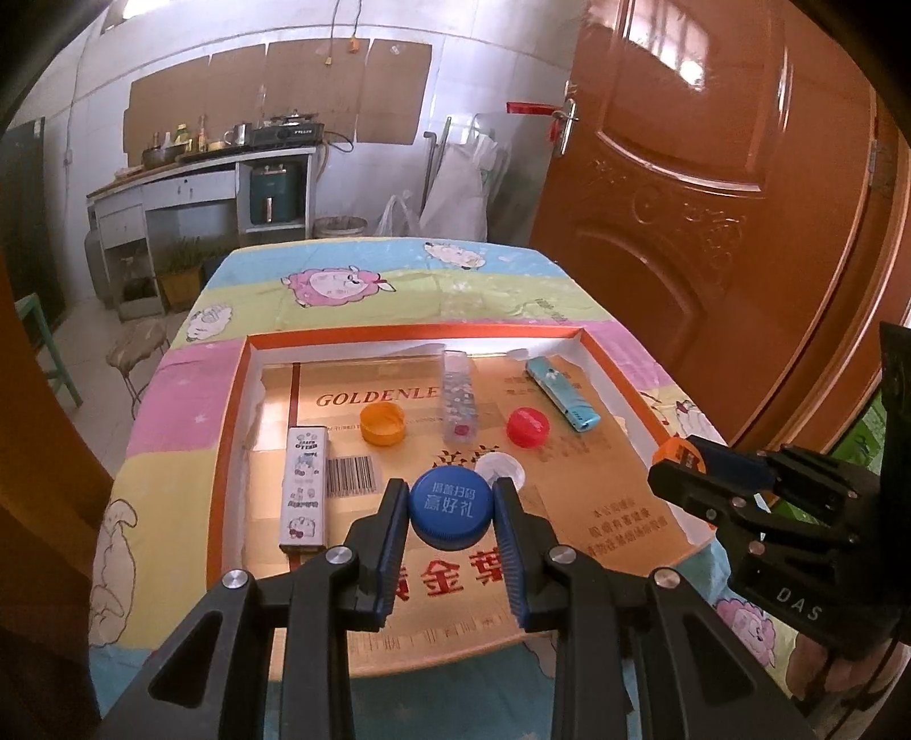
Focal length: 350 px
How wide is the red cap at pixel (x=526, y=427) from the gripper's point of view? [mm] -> 29 millimetres.
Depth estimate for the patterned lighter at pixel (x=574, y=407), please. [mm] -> 259 millimetres.
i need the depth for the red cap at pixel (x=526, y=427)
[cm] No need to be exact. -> 23 centimetres.
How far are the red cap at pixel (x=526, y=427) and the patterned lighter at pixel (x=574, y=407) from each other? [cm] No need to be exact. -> 5 centimetres.
